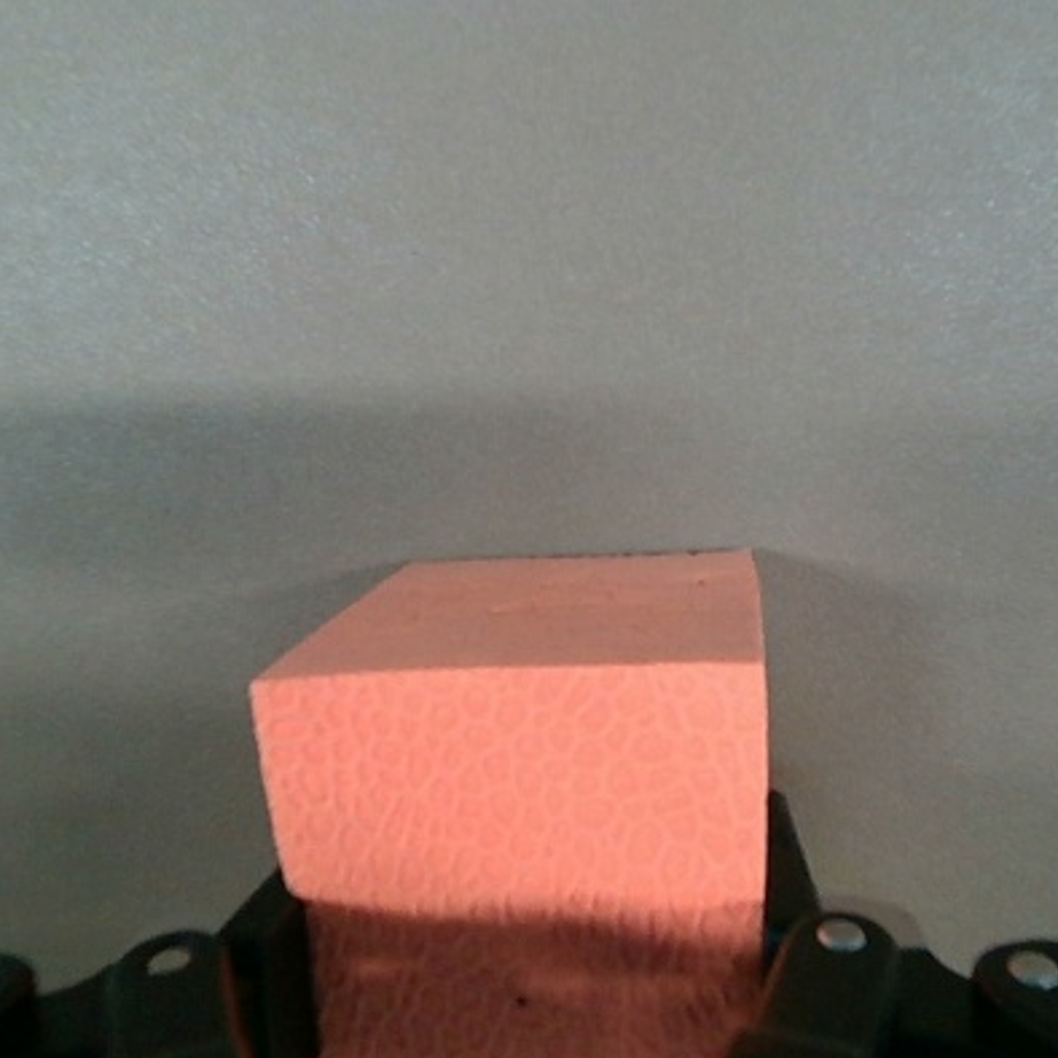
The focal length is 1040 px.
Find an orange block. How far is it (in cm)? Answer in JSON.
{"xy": [514, 753], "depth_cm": 11.6}
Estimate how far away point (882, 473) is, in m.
0.175
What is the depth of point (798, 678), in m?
0.180
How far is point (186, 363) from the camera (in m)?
0.181
